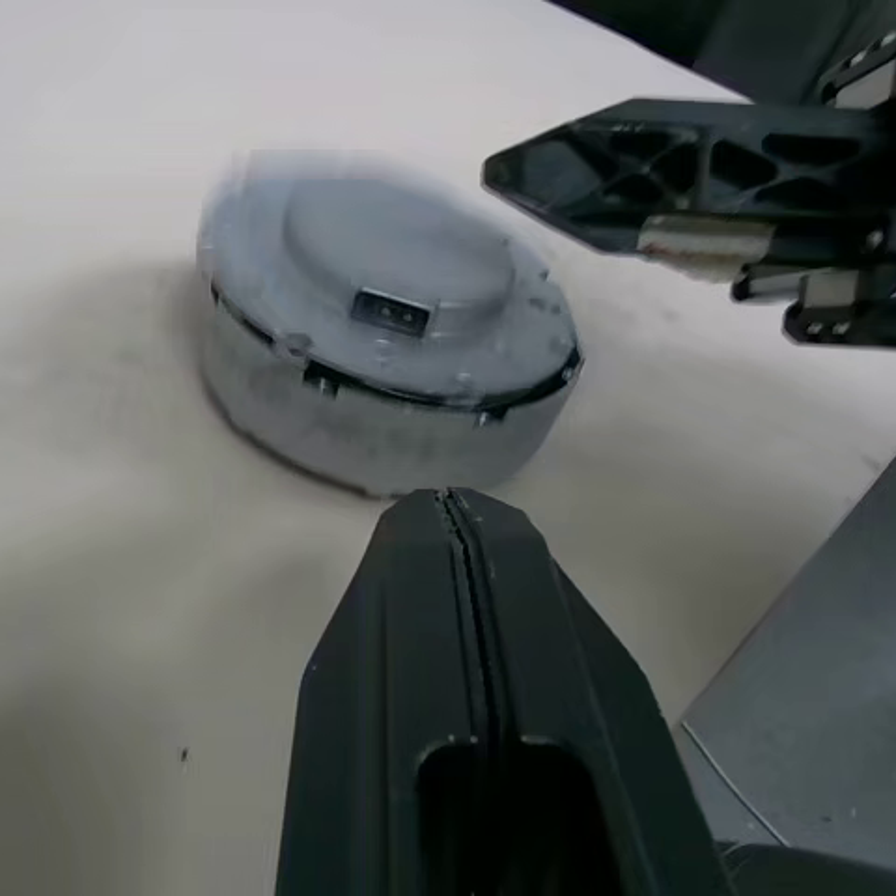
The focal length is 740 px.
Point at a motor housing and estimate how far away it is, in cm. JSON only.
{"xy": [361, 420], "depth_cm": 14.7}
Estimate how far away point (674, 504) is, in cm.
18.9
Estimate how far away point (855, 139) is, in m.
0.127
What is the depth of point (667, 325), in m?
0.261
